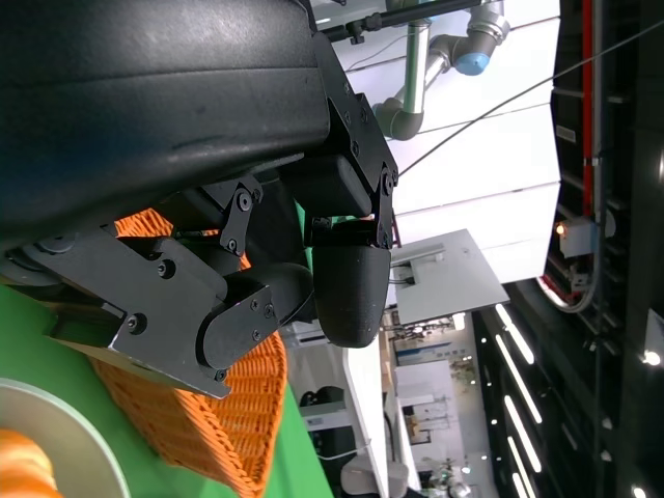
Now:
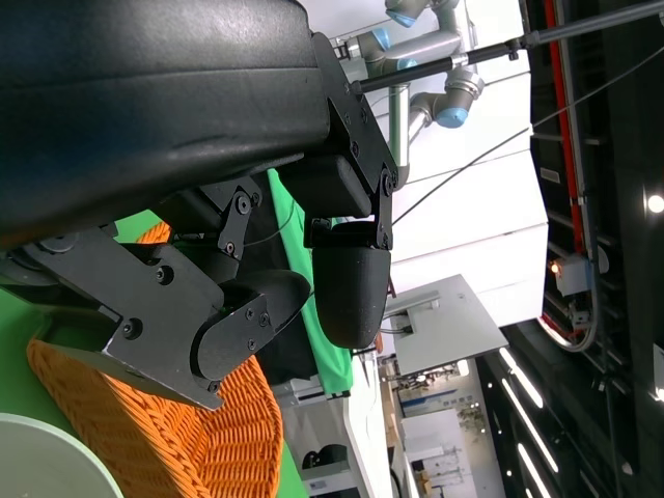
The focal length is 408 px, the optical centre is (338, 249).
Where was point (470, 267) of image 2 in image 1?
[477, 222]
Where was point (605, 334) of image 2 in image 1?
[602, 297]
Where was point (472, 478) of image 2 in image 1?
[459, 425]
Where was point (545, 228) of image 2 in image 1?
[556, 188]
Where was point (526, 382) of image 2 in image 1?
[519, 339]
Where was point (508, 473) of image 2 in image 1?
[493, 422]
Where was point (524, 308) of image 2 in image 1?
[525, 267]
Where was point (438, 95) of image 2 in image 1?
[459, 39]
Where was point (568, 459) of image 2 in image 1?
[551, 412]
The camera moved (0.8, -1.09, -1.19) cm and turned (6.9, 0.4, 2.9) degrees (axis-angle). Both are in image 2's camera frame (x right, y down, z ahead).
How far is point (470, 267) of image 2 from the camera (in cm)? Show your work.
Same point in image 1: (477, 222)
Lens distortion: small
Without the rotation = (477, 222) rotated by (-6.9, -0.4, -2.9) degrees = (473, 264)
Parallax in x = 473 − 470 = 3 px, too small to triangulate
Depth ≈ 207.7 cm
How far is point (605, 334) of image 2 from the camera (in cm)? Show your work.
Same point in image 1: (602, 297)
Lens distortion: small
Without the rotation = (602, 297) rotated by (-6.9, -0.4, -2.9) degrees = (607, 334)
Parallax in x = 607 − 605 = 2 px, too small to triangulate
Depth ≈ 398.4 cm
